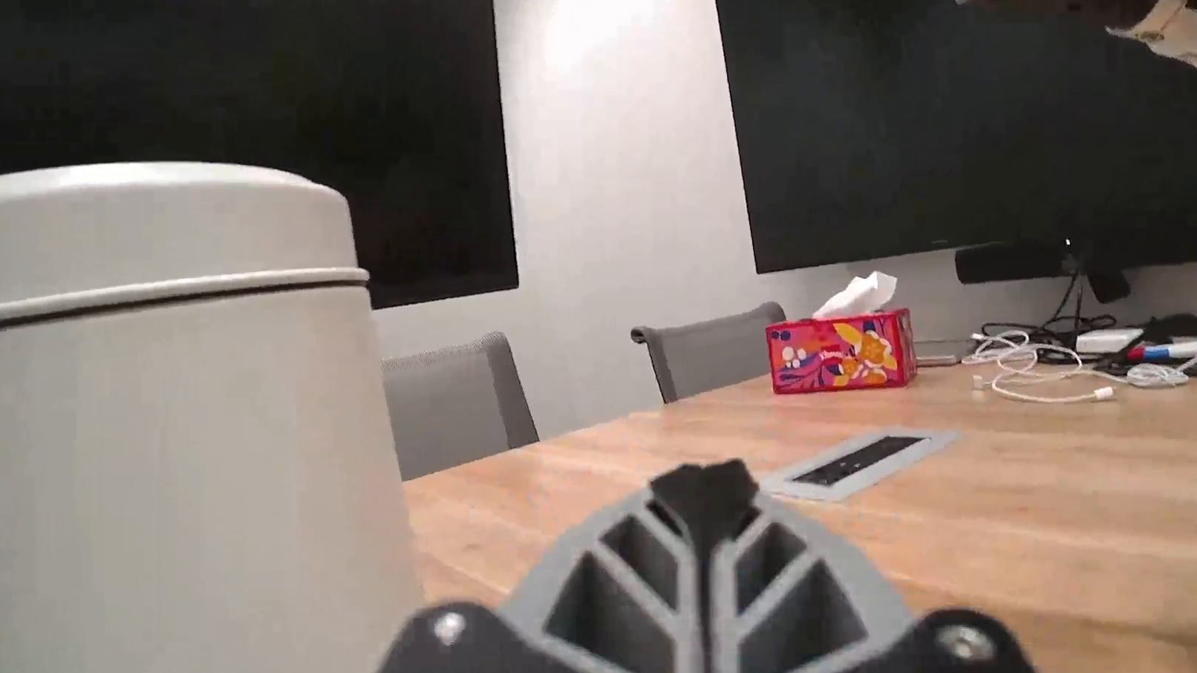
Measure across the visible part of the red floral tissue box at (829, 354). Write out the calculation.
Real size ≈ 24.0 cm
Edge pixels: (771, 361), (913, 346)
Size in the image = sqrt((913 - 771)^2 + (361 - 346)^2) = 143 px
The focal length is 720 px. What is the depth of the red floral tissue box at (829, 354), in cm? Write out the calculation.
Depth = focal length * real size / size in the image = 720 * 24.0 / 143 = 120.8 cm
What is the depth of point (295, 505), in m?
0.19
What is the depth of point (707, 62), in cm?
209.0
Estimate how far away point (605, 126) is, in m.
2.52
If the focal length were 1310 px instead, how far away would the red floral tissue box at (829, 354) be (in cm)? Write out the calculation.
Depth = focal length * real size / size in the image = 1310 * 24.0 / 143 = 219.9 cm
